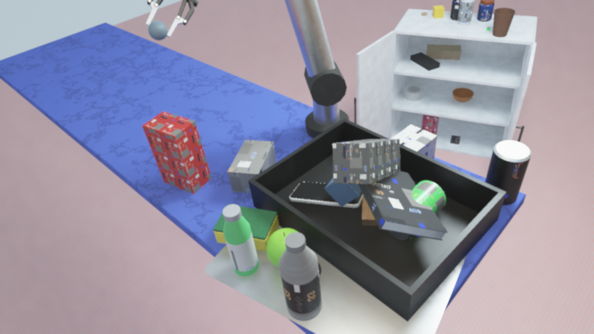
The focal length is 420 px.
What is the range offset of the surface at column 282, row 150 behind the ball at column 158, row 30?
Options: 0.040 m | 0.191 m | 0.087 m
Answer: 0.191 m
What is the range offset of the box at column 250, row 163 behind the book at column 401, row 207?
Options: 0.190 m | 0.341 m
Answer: 0.190 m
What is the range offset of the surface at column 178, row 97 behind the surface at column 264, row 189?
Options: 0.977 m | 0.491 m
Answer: 0.491 m
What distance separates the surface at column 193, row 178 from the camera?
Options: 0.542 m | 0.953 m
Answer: 0.953 m
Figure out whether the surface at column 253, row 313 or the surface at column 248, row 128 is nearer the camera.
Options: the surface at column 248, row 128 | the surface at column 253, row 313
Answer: the surface at column 248, row 128
